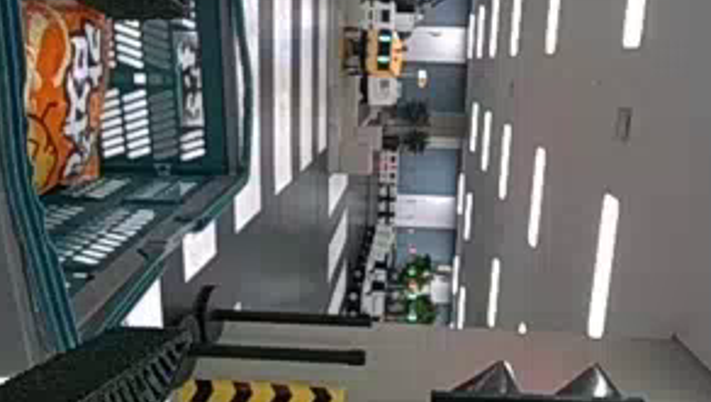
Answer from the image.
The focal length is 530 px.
Is the point at (702, 101) more remote from the camera than the point at (424, 242)? Reply YES or NO.
=> NO
nearer the camera? the point at (373, 142) or the point at (13, 242)
Answer in a sentence.
=> It looks like the point at (13, 242) is nearer.
Please determine whether the point at (656, 225) is closer to the camera than the point at (320, 356). Reply YES or NO.
=> NO
Along the viewing direction, how far away is the point at (261, 266)? Tell me briefly.
=> About 3.96 metres from the camera.
How far off is the point at (702, 101) from the point at (320, 356)? Tell me briefly.
=> Somewhere around 2.49 metres.
